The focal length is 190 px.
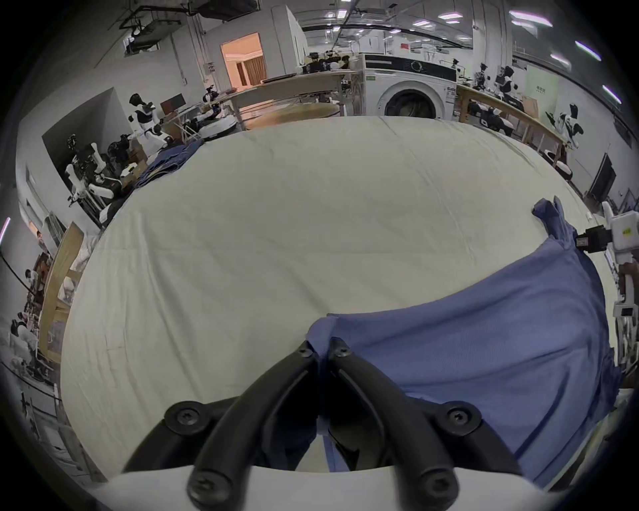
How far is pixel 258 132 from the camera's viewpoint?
573 mm

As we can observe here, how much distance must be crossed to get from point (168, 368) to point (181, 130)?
449.4 cm

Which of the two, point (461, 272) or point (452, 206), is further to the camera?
point (452, 206)

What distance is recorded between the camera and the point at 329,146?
398 mm

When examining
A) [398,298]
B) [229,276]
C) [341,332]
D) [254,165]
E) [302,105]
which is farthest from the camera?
[302,105]

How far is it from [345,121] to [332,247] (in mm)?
537

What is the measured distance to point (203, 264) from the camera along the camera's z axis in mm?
228

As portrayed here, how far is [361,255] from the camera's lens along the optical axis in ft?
0.69

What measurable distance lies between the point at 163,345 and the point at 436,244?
1.188 ft

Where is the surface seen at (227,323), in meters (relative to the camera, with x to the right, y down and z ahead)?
(-0.098, 0.072, 0.178)

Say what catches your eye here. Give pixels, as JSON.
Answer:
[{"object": "blue shirt", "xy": [485, 345]}]

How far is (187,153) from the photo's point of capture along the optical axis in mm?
526

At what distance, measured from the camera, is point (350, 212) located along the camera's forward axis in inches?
9.97

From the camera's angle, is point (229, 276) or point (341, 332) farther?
point (229, 276)

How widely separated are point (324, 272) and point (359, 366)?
129 mm

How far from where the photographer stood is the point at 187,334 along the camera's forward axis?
17.2cm

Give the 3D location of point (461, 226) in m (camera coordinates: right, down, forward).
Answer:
(0.201, -0.042, 0.219)

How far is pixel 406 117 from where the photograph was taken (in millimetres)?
545
